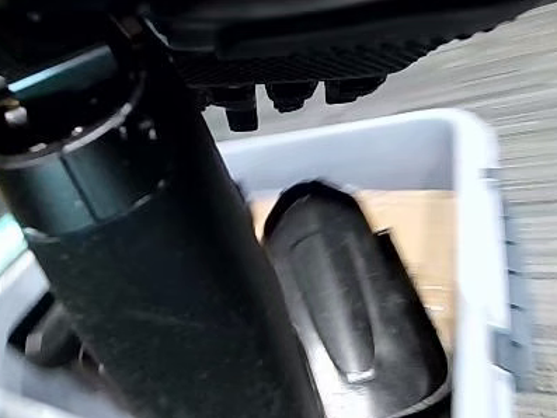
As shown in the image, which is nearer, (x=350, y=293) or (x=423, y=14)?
(x=423, y=14)

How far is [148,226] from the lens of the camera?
0.210 feet

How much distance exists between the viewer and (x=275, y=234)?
18.07 inches

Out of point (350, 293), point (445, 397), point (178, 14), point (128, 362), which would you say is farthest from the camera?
point (350, 293)

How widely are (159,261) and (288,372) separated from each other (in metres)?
0.046

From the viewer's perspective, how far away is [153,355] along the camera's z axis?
7.6 cm

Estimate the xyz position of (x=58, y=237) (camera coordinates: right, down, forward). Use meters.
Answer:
(-0.033, 0.004, 0.061)

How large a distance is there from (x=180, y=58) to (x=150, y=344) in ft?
0.163

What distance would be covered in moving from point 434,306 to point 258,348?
0.323m

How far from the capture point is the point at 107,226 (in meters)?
0.061

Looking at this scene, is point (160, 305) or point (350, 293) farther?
point (350, 293)

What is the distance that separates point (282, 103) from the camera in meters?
0.120

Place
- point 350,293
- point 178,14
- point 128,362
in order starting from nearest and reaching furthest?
point 178,14
point 128,362
point 350,293

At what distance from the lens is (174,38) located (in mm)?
60

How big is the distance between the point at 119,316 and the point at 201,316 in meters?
0.014

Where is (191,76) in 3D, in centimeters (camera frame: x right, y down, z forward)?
(-1.6, -2.4, 7.6)

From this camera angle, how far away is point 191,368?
0.081 m

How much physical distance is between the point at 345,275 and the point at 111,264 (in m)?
0.335

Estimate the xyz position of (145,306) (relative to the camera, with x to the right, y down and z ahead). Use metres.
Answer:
(-0.022, 0.016, 0.071)

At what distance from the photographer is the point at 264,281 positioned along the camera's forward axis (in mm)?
89

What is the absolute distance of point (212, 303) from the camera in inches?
3.00

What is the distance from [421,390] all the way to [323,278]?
0.383 feet

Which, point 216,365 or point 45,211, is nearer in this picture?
point 45,211
